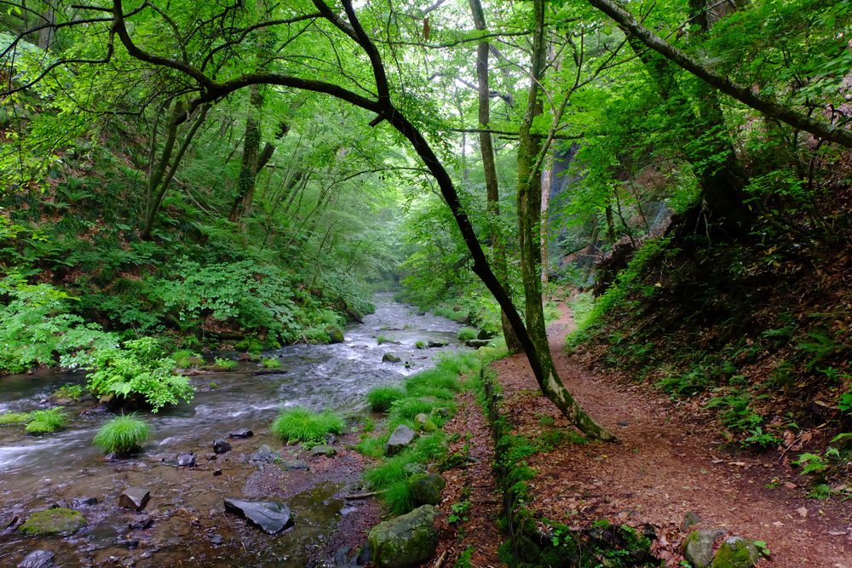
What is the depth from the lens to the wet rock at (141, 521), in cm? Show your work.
Edge pixels: (129, 522), (154, 521)
True size parallel to the image plane ≈ 28.2 cm
Size in the image = √((154 - 129)² + (522 - 521)²) = 25 px
Focal length ≈ 390 px
Distance = focal length · true size / size in the image = 390 · 28.2 / 25 = 439.9 cm
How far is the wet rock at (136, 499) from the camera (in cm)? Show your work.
Edge pixels: (118, 498), (150, 497)
True size parallel to the image plane ≈ 38.4 cm
Size in the image = √((150 - 118)² + (498 - 497)²) = 32 px
Distance = focal length · true size / size in the image = 390 · 38.4 / 32 = 468.0 cm
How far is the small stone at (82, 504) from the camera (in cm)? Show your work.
Edge pixels: (70, 503), (98, 503)
True size parallel to the image plane ≈ 34.4 cm
Size in the image = 98 - 70 = 28 px
Distance = focal length · true size / size in the image = 390 · 34.4 / 28 = 479.1 cm
